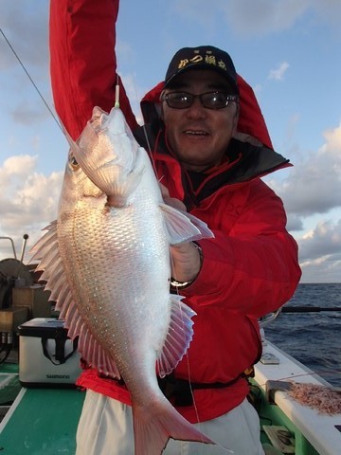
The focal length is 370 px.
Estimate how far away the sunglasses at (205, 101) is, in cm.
84.7
